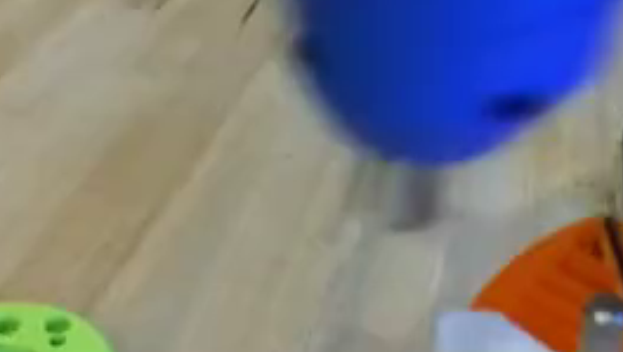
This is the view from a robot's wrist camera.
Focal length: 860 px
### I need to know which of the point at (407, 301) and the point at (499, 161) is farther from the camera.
The point at (499, 161).

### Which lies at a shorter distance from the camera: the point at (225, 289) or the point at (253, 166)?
The point at (225, 289).

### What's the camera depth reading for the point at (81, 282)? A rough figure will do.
40 centimetres.

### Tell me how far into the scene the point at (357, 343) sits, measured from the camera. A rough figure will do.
38 centimetres.

